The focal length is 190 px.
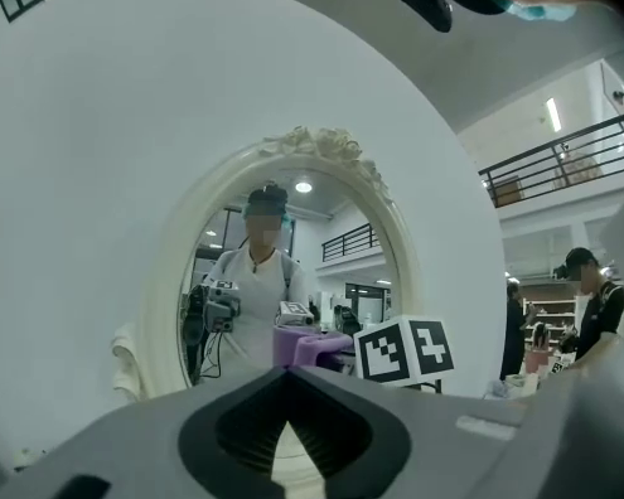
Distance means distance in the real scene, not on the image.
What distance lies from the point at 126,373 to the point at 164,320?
9.8cm

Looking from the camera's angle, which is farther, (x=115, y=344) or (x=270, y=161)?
(x=270, y=161)

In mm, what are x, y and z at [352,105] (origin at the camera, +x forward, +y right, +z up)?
(492, 124, 411)

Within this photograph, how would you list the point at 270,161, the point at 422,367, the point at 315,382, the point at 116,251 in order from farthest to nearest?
1. the point at 270,161
2. the point at 116,251
3. the point at 422,367
4. the point at 315,382

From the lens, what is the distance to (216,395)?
6.0 centimetres

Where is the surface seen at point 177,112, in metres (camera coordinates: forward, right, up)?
(0.255, -0.224, 0.253)

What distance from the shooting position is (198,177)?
252mm

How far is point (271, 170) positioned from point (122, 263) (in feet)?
0.916

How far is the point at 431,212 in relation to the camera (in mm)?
553

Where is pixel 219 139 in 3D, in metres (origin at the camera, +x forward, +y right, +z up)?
(0.281, -0.147, 0.192)

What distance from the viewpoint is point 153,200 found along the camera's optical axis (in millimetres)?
216

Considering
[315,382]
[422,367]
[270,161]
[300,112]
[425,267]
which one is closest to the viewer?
[315,382]

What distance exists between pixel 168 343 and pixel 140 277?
0.097 m

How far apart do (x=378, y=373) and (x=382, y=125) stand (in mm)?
646

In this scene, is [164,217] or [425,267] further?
[425,267]

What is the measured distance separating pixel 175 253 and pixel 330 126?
0.415m

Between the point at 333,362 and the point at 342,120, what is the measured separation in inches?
20.50

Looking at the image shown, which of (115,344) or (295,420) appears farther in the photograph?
(115,344)

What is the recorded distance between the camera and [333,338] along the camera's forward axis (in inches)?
11.03

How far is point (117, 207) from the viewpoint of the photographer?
18.8cm

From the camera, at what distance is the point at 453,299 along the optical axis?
53.3 cm

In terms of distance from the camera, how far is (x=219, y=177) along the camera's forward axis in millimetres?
262

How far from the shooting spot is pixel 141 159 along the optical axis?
0.215m
